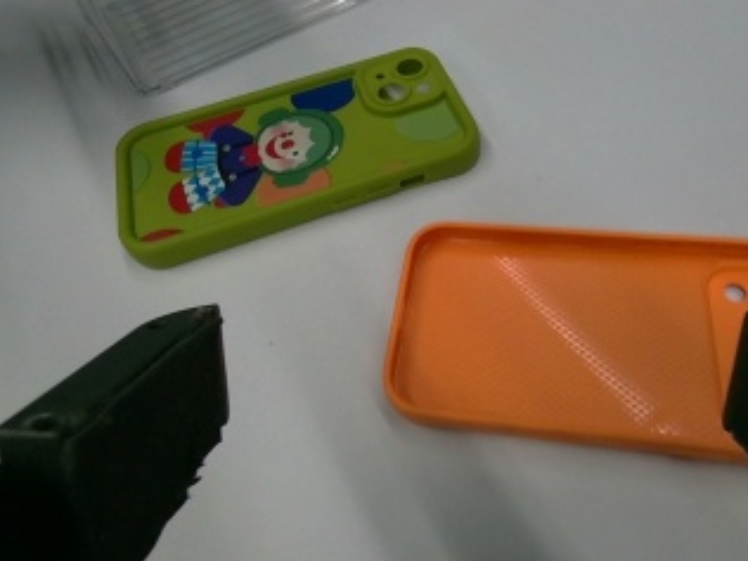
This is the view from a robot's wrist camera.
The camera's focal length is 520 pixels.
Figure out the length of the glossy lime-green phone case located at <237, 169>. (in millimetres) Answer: 149 mm
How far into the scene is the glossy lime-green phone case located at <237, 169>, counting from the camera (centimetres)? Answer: 22 cm
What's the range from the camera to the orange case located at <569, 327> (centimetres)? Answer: 18 cm
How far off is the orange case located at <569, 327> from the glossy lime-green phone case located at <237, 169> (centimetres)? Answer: 15 cm
